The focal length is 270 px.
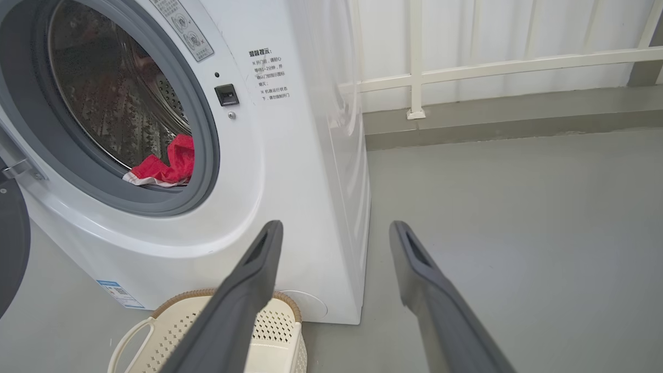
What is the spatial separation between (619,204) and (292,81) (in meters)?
0.816

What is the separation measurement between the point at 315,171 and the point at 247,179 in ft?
0.341

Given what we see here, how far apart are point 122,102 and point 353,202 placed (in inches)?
22.31

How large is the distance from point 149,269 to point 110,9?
0.440 metres

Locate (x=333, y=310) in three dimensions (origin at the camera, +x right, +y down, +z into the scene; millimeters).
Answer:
(4, 220, 480)

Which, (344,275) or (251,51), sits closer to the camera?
(251,51)

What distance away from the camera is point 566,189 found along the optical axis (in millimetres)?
691

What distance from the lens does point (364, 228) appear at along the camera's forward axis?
621 mm

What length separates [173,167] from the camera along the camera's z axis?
0.445 metres

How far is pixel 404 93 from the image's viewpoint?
42.31 inches

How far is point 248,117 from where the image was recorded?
0.303 m

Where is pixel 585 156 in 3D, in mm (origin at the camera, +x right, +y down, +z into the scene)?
(749, -89, 777)

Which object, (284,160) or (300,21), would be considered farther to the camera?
(284,160)

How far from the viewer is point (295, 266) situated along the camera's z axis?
1.385ft

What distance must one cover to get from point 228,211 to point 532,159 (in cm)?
88.3

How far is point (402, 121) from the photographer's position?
1053mm

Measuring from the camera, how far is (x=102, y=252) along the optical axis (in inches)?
19.56

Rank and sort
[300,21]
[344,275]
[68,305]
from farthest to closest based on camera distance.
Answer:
1. [68,305]
2. [344,275]
3. [300,21]

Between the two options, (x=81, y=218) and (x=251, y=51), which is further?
(x=81, y=218)

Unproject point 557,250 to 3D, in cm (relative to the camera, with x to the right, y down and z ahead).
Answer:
(47.7, 13.4, 56.1)

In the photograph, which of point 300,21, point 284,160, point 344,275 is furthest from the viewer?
point 344,275

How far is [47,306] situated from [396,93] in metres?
1.350

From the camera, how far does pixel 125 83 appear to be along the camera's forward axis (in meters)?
0.595
